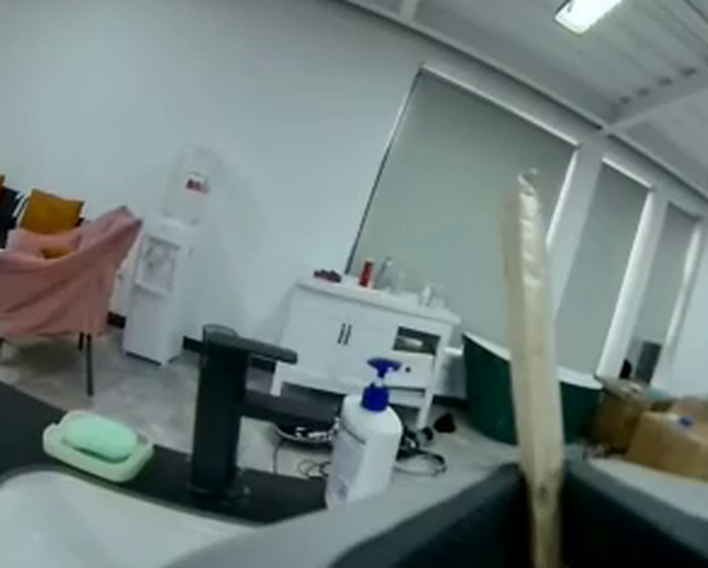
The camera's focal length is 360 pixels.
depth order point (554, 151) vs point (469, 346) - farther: point (554, 151)
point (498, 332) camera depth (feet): 9.8
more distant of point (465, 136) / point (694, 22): point (465, 136)
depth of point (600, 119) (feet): 8.0
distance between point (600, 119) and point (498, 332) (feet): 6.9
